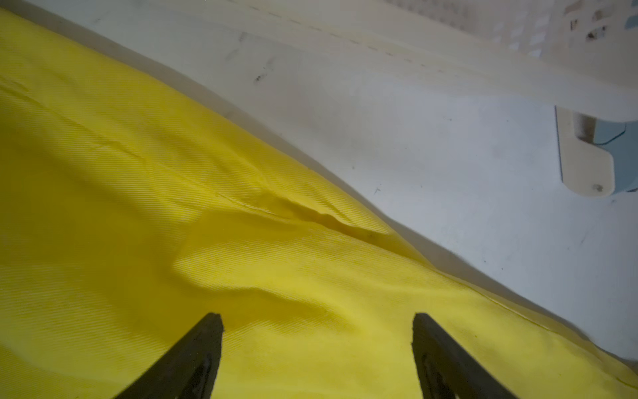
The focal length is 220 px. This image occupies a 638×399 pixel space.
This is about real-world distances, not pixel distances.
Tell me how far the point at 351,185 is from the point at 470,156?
112 millimetres

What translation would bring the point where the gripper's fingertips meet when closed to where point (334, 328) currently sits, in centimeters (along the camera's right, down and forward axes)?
(1.2, 4.3, 7.6)

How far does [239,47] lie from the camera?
0.537 ft

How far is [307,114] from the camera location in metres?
0.18

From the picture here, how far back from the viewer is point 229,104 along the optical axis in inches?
6.56

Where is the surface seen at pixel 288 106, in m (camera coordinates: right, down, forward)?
(-0.023, -0.067, 0.173)

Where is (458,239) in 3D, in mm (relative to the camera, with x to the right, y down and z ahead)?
(130, 35, 207)

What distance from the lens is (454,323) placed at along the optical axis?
7.83 inches

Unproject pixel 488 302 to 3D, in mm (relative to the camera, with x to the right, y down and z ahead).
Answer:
(149, 85, 195)

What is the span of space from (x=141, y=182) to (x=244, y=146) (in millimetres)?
74

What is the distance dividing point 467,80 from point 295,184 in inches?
6.64

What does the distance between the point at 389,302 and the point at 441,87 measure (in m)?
0.17

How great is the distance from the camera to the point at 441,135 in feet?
0.64

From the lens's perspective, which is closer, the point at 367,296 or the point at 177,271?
the point at 177,271

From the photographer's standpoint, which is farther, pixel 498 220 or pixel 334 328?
pixel 498 220

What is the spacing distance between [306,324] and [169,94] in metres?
0.18

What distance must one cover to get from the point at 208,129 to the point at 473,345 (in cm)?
28.6

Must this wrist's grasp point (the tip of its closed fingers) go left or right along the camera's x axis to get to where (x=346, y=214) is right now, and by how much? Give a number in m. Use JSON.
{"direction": "right", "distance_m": 0.022}

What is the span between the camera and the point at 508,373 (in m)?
0.22

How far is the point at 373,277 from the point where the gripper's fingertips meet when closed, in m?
0.09

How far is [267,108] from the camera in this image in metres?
0.17

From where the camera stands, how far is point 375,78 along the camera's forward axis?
0.18 m

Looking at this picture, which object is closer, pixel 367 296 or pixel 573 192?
pixel 367 296

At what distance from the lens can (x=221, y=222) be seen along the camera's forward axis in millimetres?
160

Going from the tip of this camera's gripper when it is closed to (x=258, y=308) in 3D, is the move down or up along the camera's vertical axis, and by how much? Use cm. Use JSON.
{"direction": "down", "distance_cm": 2.2}
